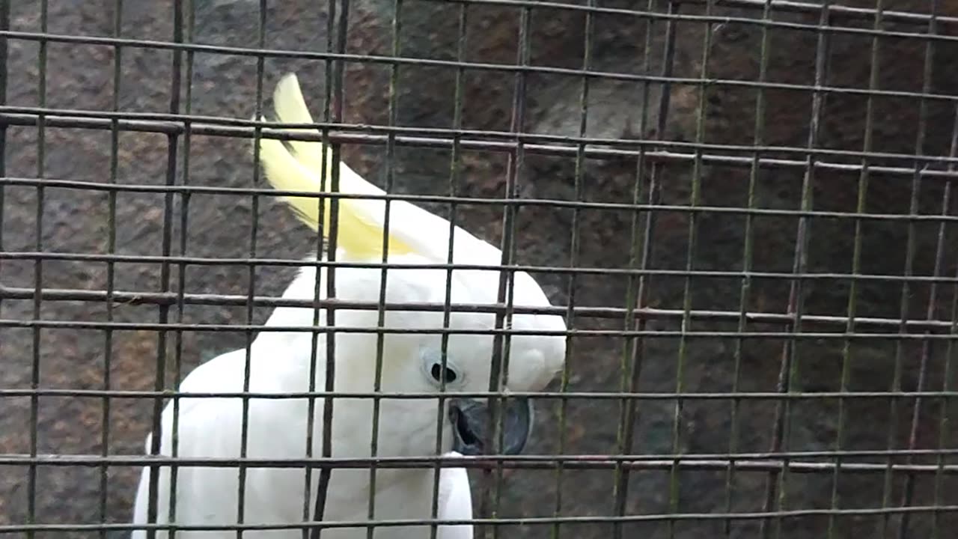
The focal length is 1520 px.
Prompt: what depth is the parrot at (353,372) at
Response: Roughly 72.0 centimeters.

